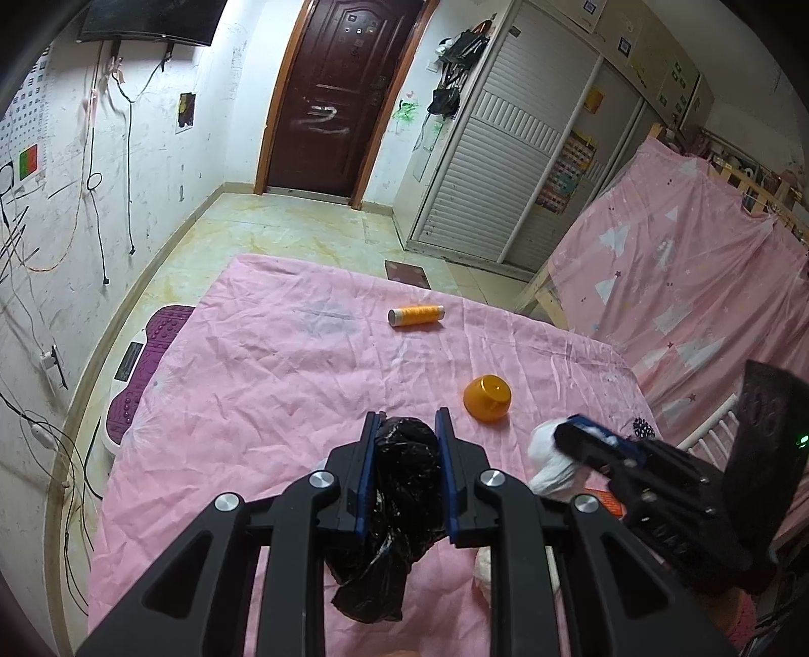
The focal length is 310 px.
more distant of the crumpled black plastic bag / the pink-sheeted bench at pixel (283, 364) = the pink-sheeted bench
the orange upturned cup width = 4.1 cm
measured depth of the white tissue wad = 16.4 cm
